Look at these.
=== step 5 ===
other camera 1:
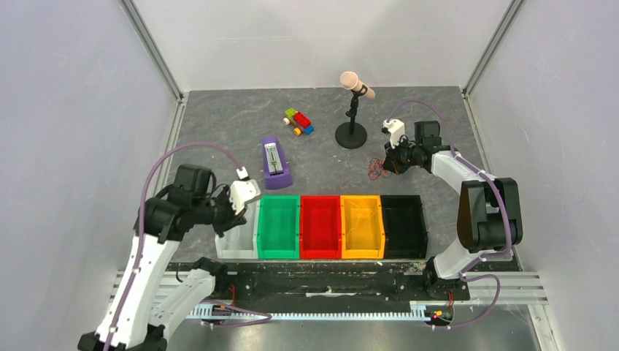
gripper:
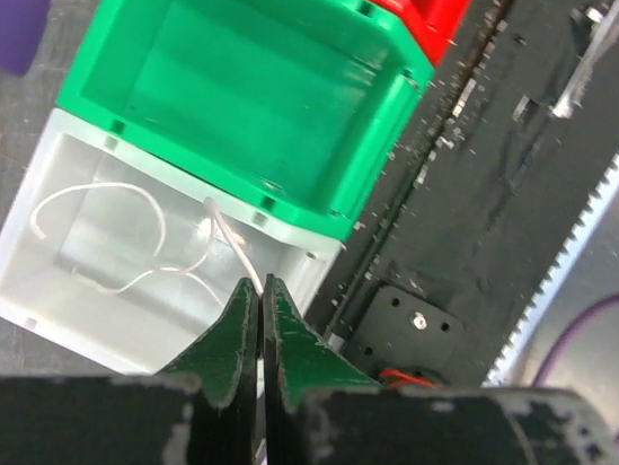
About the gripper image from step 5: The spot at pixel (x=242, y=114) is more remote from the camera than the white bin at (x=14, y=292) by 0.060 meters.
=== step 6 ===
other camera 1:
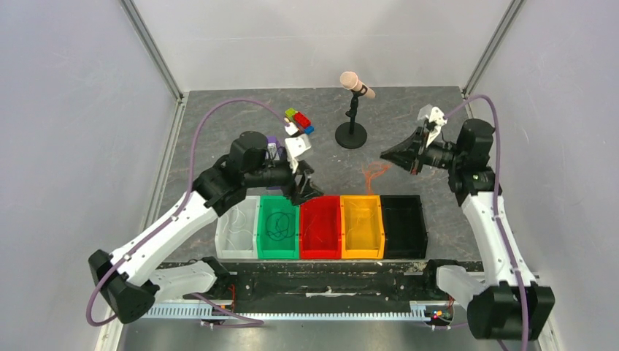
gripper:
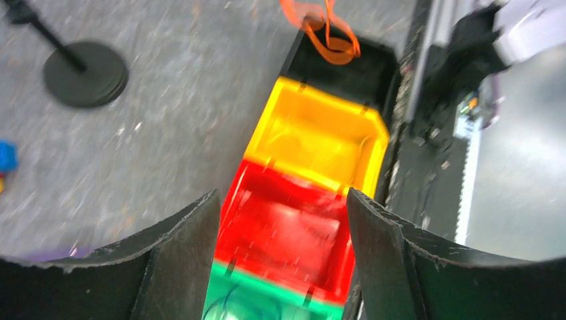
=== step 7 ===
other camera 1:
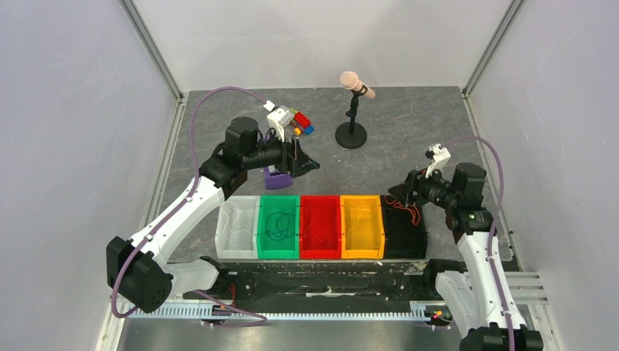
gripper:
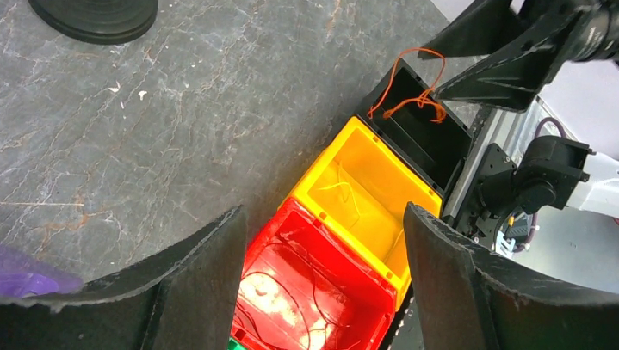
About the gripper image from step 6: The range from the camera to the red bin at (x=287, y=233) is 0.396 meters.
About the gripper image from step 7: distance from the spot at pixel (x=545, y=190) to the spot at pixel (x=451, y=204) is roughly 0.137 meters
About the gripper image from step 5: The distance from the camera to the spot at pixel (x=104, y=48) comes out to 0.242 meters.
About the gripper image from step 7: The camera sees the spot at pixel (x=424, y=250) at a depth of 0.119 meters.
